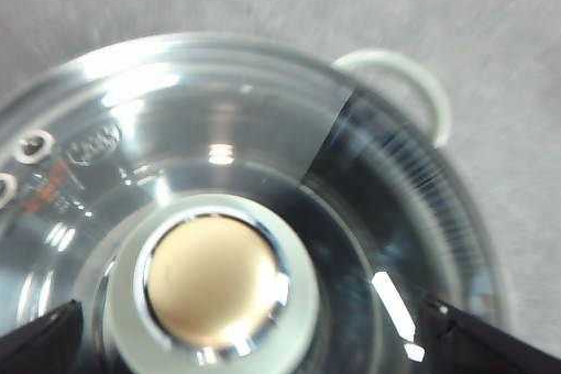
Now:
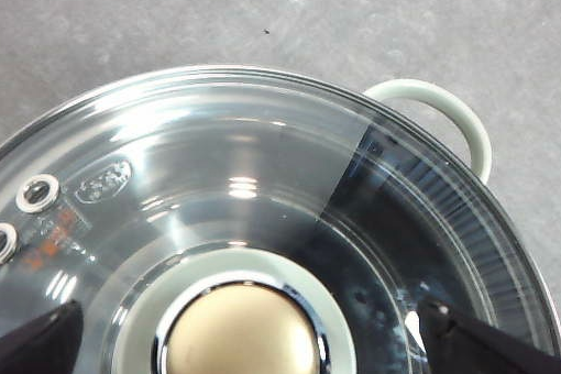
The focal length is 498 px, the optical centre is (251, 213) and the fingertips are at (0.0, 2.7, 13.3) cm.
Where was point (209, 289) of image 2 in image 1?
[185, 220]
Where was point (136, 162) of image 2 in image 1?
[125, 126]
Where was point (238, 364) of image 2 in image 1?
[210, 282]
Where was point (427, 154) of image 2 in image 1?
[402, 127]
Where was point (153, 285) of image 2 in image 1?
[139, 226]
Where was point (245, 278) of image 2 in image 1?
[219, 212]
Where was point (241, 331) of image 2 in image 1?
[213, 255]
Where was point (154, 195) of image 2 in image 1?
[142, 159]
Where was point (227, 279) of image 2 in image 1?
[201, 213]
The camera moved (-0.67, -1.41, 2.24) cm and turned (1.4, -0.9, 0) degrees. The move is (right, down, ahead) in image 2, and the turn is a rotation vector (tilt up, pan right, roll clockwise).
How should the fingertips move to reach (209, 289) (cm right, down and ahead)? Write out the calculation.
In image 1: (185, 220)
Lens distortion: small
With the camera's turn undone = (185, 220) rotated by (-1.4, 0.9, 0) degrees = (193, 232)
Disparity in y = 232 - 289 = -57 px
Pixels from centre = 232 - 213 = 19 px
Depth = (focal length * move down - pixels from centre * move ahead) / disparity = (498 * (-1.41) - 19 * 2.24) / (-57) = (-702.18 - 42.56) / (-57) = -744.74 / (-57) = 13.1 cm
Right of the camera = (x - centre x) * depth / focal length = (209 - 251) * 13.1 / 498 = -1.1 cm
Down from the camera = (y - centre y) * depth / focal length = (289 - 213) * 13.1 / 498 = 2.0 cm
Offset = (right, down, depth) - fingertips = (-1.1, 2.0, 13.1) - (0.0, 2.7, 13.3) = (-1.1, -0.7, -0.2) cm
Between the fingers? yes
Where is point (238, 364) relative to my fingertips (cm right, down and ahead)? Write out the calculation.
In image 1: (210, 282)
Lens distortion: small
With the camera's turn undone = (210, 282) rotated by (-1.4, 0.9, 0) degrees = (218, 294)
Disparity in y = 294 - 364 = -70 px
Pixels from centre = 294 - 213 = 81 px
Depth = (focal length * move down - pixels from centre * move ahead) / disparity = (498 * (-1.41) - 81 * 2.24) / (-70) = (-702.18 - 181.44) / (-70) = -883.62 / (-70) = 12.6 cm
Right of the camera = (x - centre x) * depth / focal length = (238 - 251) * 12.6 / 498 = -0.3 cm
Down from the camera = (y - centre y) * depth / focal length = (364 - 213) * 12.6 / 498 = 3.8 cm
Offset = (right, down, depth) - fingertips = (-0.3, 3.8, 12.6) - (0.0, 2.7, 13.3) = (-0.3, 1.1, -0.7) cm
Between the fingers? yes
